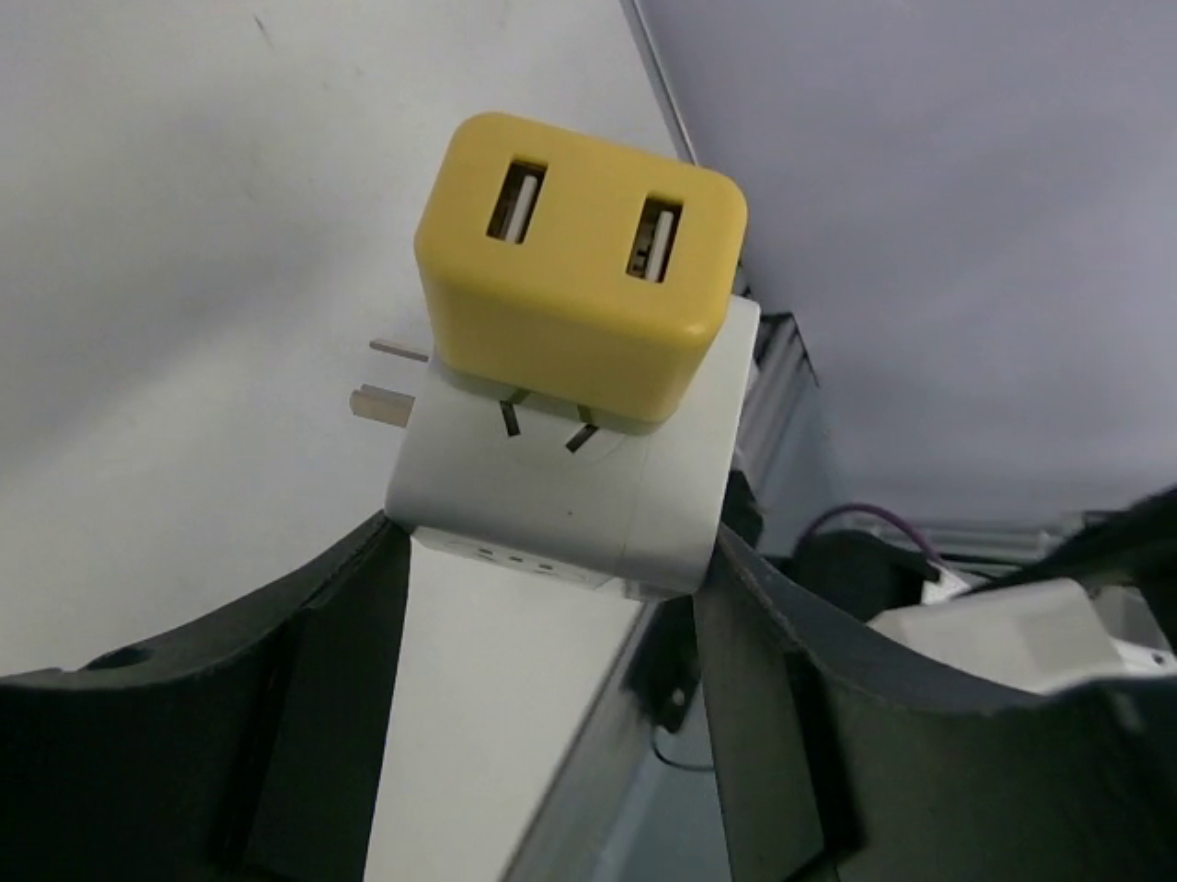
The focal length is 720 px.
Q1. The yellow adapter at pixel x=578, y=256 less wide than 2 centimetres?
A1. no

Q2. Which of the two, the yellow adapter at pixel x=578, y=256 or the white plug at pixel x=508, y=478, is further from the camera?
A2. the white plug

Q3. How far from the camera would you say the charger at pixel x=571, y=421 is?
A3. 12.8 centimetres

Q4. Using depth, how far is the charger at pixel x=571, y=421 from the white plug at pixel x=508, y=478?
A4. 1.5 centimetres

